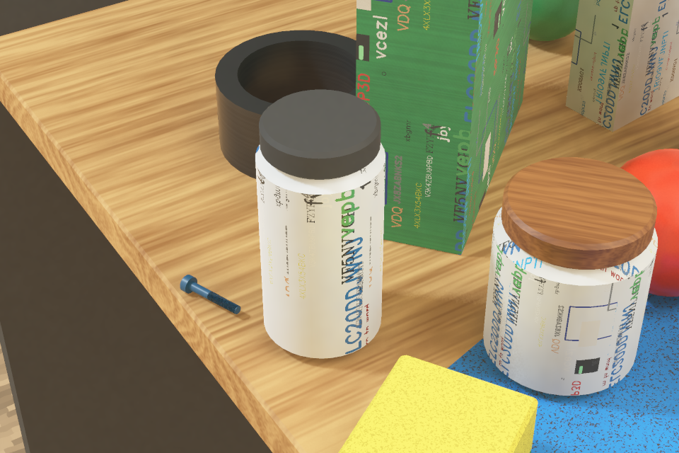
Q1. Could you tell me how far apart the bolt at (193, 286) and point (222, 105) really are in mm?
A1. Around 131 mm.

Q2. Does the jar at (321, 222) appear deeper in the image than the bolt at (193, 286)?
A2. No.

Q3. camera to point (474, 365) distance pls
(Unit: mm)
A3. Point (474, 365) sits about 631 mm away.

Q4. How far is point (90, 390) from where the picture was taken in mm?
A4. Point (90, 390) sits about 1234 mm away.

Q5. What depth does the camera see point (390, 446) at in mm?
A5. Its depth is about 537 mm.

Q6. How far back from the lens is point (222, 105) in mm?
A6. That's 749 mm.

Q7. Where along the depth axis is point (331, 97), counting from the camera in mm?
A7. Approximately 591 mm.

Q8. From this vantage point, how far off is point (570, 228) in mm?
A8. About 563 mm.

